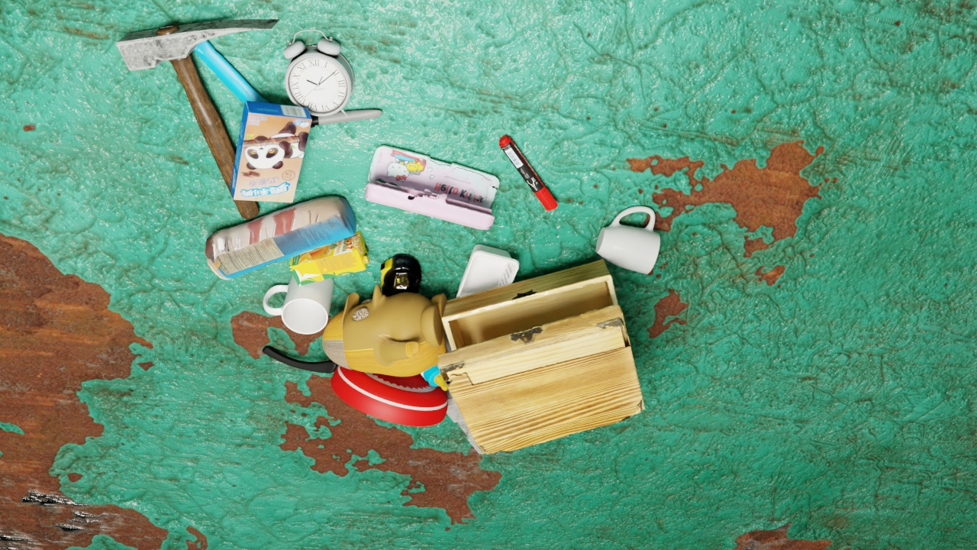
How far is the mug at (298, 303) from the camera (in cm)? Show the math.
Edges: (262, 304), (330, 304)
Physical span parallel to the image plane ≈ 11.4 cm
Apparent span = 330 - 262 = 68 px
Focal length ≈ 700 px
Distance = focal length * physical span / apparent span = 700 * 11.4 / 68 = 117.4 cm
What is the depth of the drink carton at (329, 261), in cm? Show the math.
Edges: (295, 276), (367, 248)
Physical span parallel to the image plane ≈ 12.6 cm
Apparent span = sqrt((367 - 295)^2 + (276 - 248)^2) = 77 px
Distance = focal length * physical span / apparent span = 700 * 12.6 / 77 = 114.5 cm
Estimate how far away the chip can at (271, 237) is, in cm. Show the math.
Edges: (207, 260), (352, 209)
Physical span parallel to the image plane ≈ 24.3 cm
Apparent span = sqrt((352 - 207)^2 + (260 - 209)^2) = 154 px
Distance = focal length * physical span / apparent span = 700 * 24.3 / 154 = 110.5 cm
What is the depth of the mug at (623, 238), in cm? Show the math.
Edges: (637, 205), (637, 272)
Physical span parallel to the image plane ≈ 11.0 cm
Apparent span = 272 - 205 = 67 px
Distance = focal length * physical span / apparent span = 700 * 11.0 / 67 = 114.9 cm
